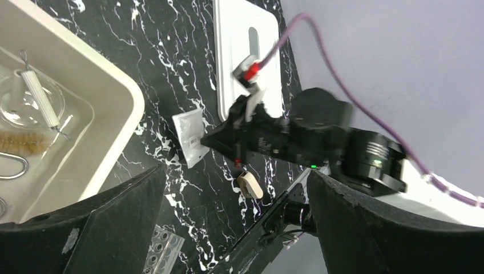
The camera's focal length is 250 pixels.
Is the brush beyond where the jaws end up after a 0.2 m advance along their pointing direction? (yes/no)
no
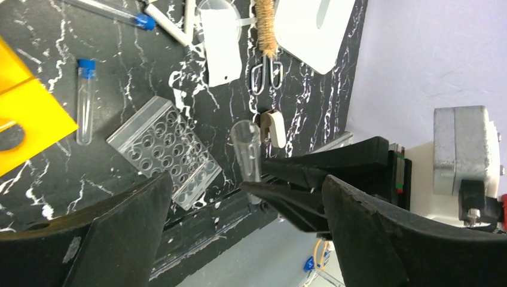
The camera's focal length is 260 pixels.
Is the blue-capped test tube @ x=86, y=64 beyond where the jaws end up after a 0.3 m advance along their pointing direction? (yes/no)
no
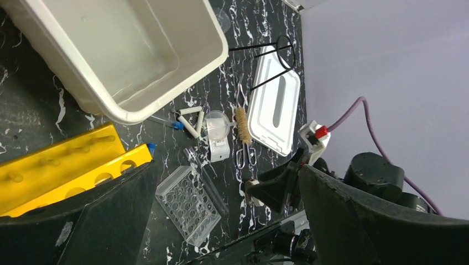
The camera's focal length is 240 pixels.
Is the blue cap @ x=178, y=125 beyond where the jaws end up after a 0.5 m advance along their pointing direction? (yes/no)
no
